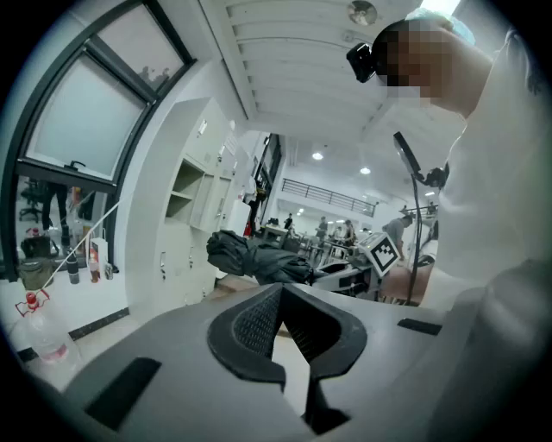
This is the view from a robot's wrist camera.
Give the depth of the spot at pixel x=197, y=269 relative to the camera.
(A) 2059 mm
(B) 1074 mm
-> (B) 1074 mm
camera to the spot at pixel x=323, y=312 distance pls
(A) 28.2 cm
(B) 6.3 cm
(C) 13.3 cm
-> (B) 6.3 cm
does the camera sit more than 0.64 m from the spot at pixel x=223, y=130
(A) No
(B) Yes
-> (B) Yes
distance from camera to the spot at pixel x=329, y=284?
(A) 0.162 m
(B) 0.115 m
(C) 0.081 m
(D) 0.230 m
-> (D) 0.230 m
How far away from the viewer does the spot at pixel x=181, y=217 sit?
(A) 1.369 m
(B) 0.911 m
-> (B) 0.911 m
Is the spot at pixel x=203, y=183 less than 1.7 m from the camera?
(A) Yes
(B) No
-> (A) Yes
